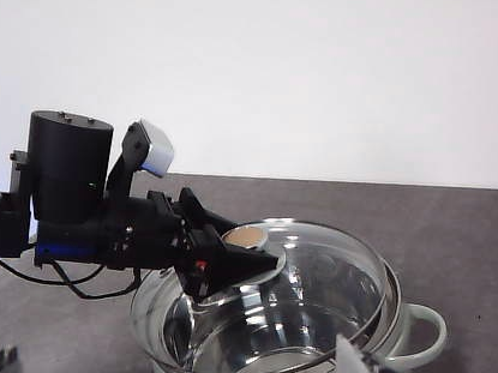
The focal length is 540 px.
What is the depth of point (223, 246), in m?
0.445
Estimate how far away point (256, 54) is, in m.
0.867
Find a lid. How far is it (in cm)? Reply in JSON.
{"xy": [271, 326], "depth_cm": 59.8}
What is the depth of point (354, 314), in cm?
54.5
